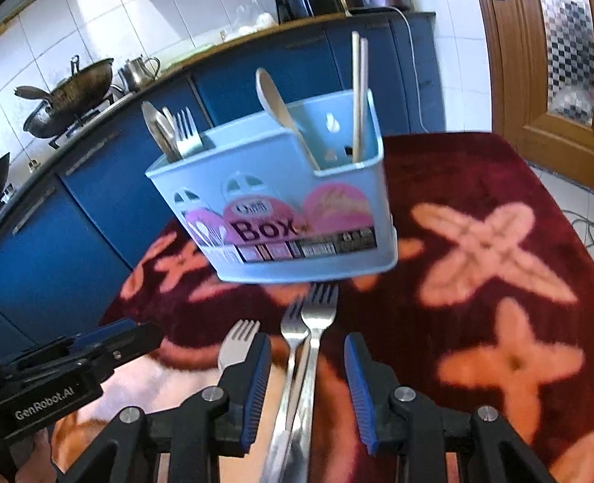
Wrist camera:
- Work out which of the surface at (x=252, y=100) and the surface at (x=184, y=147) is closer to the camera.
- The surface at (x=184, y=147).
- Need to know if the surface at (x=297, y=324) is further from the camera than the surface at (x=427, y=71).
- No.
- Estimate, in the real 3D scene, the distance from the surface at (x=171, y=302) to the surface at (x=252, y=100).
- Around 61 cm.
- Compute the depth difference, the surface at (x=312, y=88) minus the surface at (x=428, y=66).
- Around -30 cm.
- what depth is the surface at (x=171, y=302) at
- Around 29 cm.
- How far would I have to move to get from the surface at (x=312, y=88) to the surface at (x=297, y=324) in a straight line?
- Around 80 cm.
